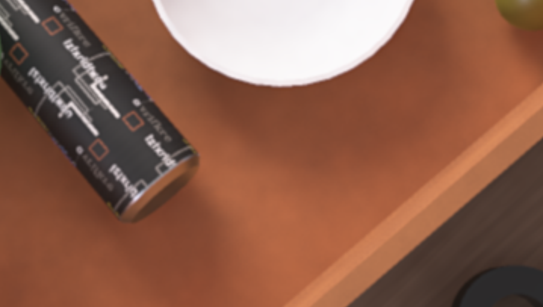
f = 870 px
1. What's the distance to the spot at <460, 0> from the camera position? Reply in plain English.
Roughly 49.1cm from the viewpoint.
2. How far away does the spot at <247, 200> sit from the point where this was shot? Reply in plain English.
Roughly 47.1cm from the viewpoint.
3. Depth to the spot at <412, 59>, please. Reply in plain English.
The spot at <412, 59> sits about 48.5cm away.
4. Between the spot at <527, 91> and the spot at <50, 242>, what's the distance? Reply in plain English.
Around 26.9cm, point to point.
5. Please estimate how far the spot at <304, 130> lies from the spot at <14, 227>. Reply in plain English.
I'd say 16.7cm.
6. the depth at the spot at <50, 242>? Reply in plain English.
Around 46.5cm.
